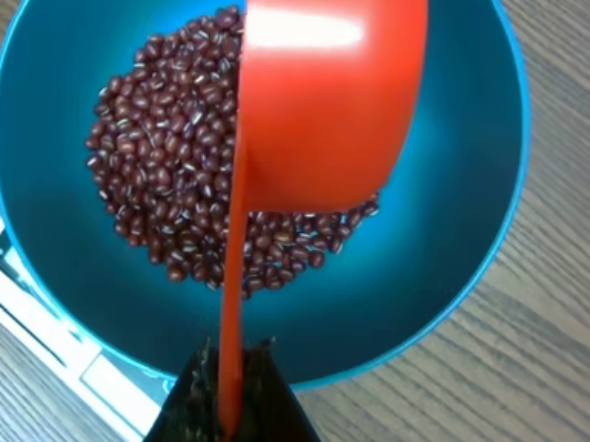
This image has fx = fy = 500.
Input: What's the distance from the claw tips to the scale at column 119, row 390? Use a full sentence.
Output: The gap between the jaw tips and the scale at column 119, row 390 is about 158mm.
